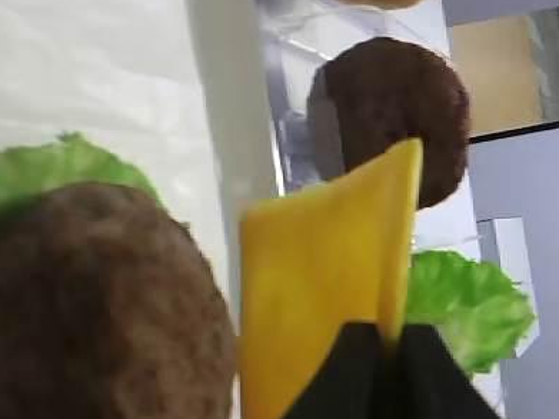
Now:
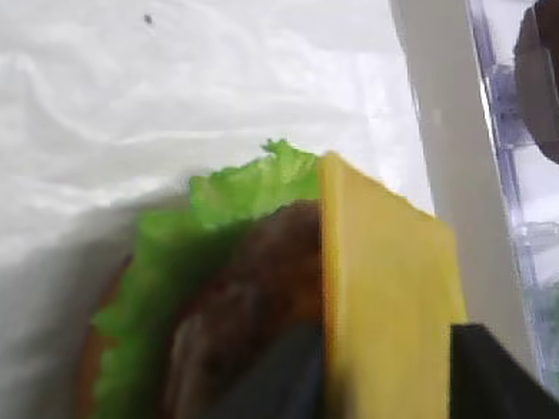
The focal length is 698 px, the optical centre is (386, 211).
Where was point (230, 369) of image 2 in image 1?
[8, 300]
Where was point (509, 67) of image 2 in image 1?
[302, 115]
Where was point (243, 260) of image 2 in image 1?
[29, 218]
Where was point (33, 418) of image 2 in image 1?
out of view
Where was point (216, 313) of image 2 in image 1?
out of view
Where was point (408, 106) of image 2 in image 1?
[203, 132]
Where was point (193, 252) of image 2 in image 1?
out of view
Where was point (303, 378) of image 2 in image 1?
on the gripper
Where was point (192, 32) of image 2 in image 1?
out of view
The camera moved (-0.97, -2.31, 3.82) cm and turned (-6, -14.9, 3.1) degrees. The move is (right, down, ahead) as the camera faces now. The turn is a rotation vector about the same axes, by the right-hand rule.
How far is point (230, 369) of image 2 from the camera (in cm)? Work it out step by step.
Match in image 1: (8, 300)
Lens distortion: small
With the camera's turn undone = (8, 300) rotated by (6, 14.9, -3.1) degrees = (223, 235)
Parallax in y = 235 − 369 = -134 px
Pixels from centre = 235 − 211 = 24 px
Depth = (focal length × move down − pixels from centre × move ahead) ÷ parallax = (698 × (-2.31) − 24 × 3.82) ÷ (-134) = (-1612.38 − 91.68) ÷ (-134) = -1704.06 ÷ (-134) = 12.7 cm
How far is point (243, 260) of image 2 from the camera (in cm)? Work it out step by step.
Match in image 1: (29, 218)
Lens distortion: small
With the camera's turn undone = (29, 218) rotated by (6, 14.9, -3.1) degrees = (233, 160)
Parallax in y = 160 − 260 = -100 px
Pixels from centre = 160 − 211 = -51 px
Depth = (focal length × move down − pixels from centre × move ahead) ÷ parallax = (698 × (-2.31) − (-51) × 3.82) ÷ (-100) = (-1612.38 − (-194.82)) ÷ (-100) = -1417.56 ÷ (-100) = 14.2 cm
